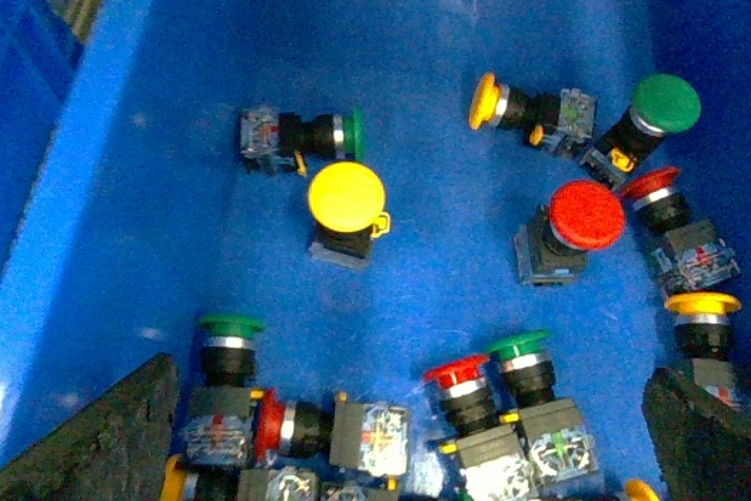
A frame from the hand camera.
Which side of the red cap at (x=587, y=213) is its far side from the gripper, right or left, as the camera sees it?
right

Which side of the frame, left or right, would you cut away to lose the yellow button at (x=345, y=192) while keeping the red cap at (x=587, y=213)?
left

If this photo were flipped left to right, would the red button at (x=660, y=179) appear to the right or left of the yellow button at (x=345, y=192)?
left

